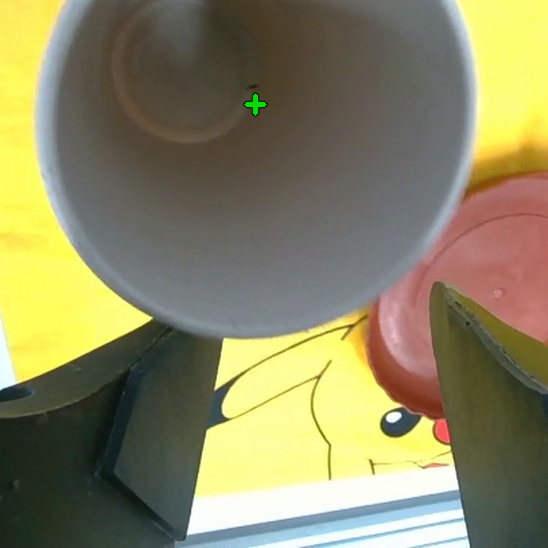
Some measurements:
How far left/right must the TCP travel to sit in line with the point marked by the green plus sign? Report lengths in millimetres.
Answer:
30 millimeters to the left
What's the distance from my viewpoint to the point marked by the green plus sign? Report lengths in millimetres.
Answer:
221 millimeters
